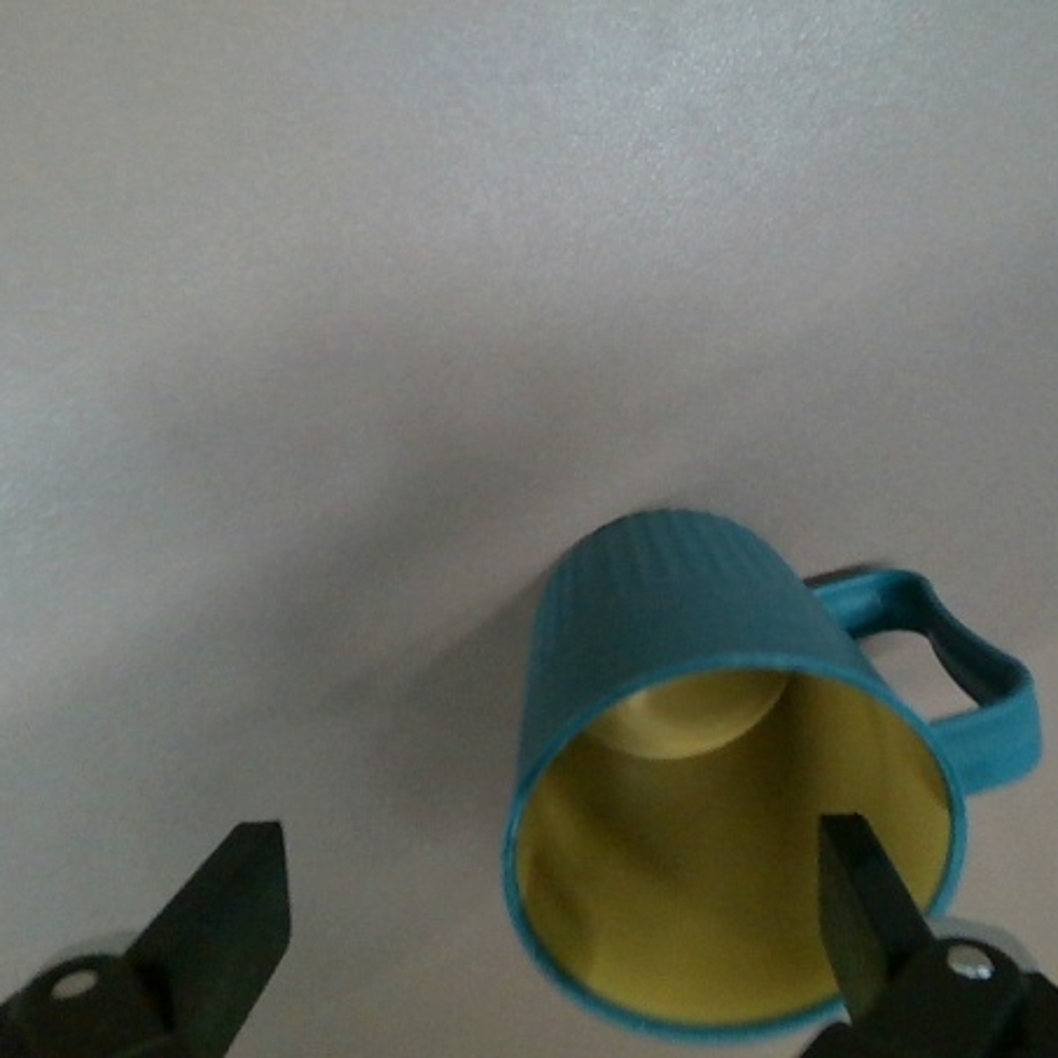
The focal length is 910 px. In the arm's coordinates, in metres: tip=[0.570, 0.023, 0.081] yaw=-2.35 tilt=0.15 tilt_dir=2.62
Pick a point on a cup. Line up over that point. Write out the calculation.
Cup: pixel (708, 708)
Where the gripper would land: (561, 629)
Offset right in the picture ≈ 0.041 m
Offset up in the picture ≈ -0.024 m
Picture right, in the arm's axes = (cos(yaw), sin(yaw)) = (cos(-2.35), sin(-2.35)) = (-0.703, -0.711)
Picture up, in the arm's axes = (-sin(yaw), cos(yaw)) = (0.711, -0.703)
Move = offset right · picture right + offset up · picture up = 0.041 · (-0.703, -0.711) + (-0.024) · (0.711, -0.703) = (-0.046, -0.012) m
New position = tip + move = (0.570, 0.023) + (-0.046, -0.012) = (0.524, 0.011) m
Length of the move = √((-0.046)² + (-0.012)²) = 0.048 m
Lined up before moving (within 0.02 m)? 0.048 ≥ 0.02, so no
